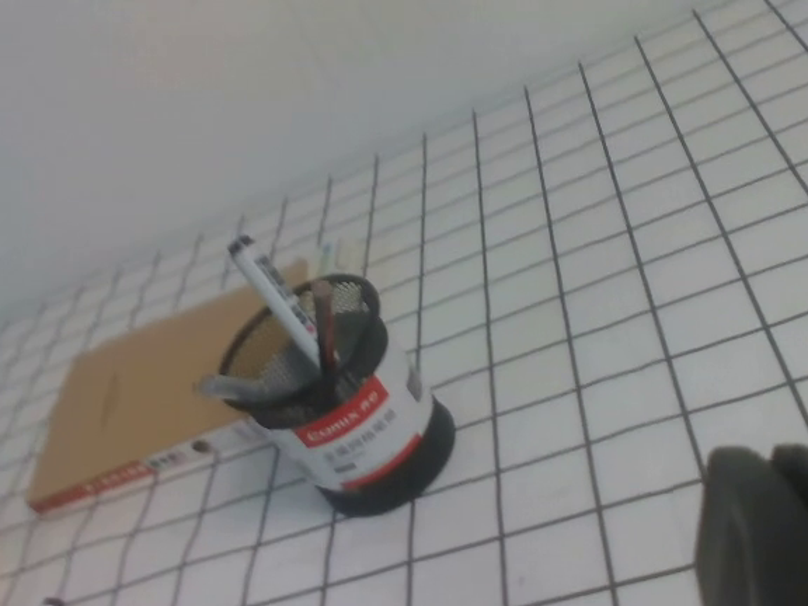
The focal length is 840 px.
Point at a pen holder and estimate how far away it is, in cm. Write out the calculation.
Position in the image: (366, 431)
Opposite edges: (275, 441), (409, 361)
Size in the image = sqrt((409 - 275)^2 + (441 - 361)^2) = 156 px
Actual size ≈ 7.5 cm
Distance = focal length * actual size / size in the image = 840 * 7.5 / 156 = 40.4 cm
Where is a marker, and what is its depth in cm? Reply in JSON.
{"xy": [250, 260], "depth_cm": 42.6}
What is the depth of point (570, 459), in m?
0.41
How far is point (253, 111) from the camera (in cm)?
74.2
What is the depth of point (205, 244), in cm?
79.0
